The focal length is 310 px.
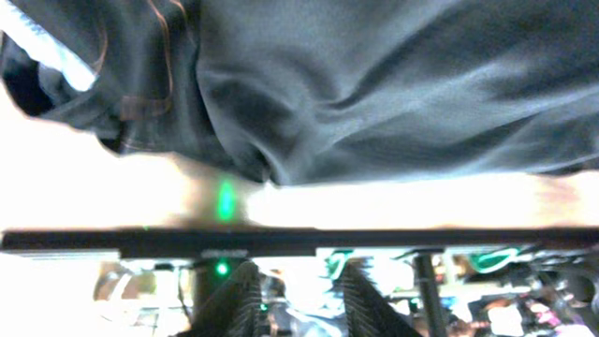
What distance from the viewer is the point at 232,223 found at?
11.23 inches

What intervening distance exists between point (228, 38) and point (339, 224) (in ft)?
0.794

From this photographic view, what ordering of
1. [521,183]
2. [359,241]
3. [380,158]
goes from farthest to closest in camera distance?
[359,241]
[521,183]
[380,158]

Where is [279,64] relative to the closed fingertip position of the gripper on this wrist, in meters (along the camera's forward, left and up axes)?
(0.015, 0.007, 0.072)

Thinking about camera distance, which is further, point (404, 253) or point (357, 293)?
point (404, 253)

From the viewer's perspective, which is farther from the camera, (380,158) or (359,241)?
(359,241)

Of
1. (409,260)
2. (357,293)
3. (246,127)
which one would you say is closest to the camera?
(357,293)

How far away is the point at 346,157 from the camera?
0.571 ft

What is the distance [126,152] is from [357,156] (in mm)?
123

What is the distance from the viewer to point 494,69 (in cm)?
11.8

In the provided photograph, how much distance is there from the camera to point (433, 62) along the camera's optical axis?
0.369 ft

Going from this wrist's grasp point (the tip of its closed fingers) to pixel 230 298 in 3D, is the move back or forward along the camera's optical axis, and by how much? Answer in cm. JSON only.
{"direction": "back", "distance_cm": 2.8}

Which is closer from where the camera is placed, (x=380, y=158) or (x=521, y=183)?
(x=380, y=158)

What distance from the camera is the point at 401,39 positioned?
106mm

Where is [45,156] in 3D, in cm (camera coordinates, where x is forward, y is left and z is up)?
(15.5, 13.2, 0.6)

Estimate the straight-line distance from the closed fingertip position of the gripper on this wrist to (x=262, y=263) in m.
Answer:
0.256

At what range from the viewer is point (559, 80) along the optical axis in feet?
0.403

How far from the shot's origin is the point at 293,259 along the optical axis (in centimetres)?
33.5

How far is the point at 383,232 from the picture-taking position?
1.137 feet

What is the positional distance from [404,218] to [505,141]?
15.4 cm

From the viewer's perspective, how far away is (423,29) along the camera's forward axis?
0.105 meters

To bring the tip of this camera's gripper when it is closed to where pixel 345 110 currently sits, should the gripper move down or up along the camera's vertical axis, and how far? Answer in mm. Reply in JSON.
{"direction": "up", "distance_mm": 59}

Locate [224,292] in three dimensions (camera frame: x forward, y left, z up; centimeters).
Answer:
(7.1, 1.8, -2.9)

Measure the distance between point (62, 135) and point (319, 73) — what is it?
122 millimetres

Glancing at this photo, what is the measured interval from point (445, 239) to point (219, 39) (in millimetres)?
362

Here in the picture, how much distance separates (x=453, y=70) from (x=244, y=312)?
11.0 cm

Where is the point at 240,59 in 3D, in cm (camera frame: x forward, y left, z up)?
(10.7, 2.2, 3.9)
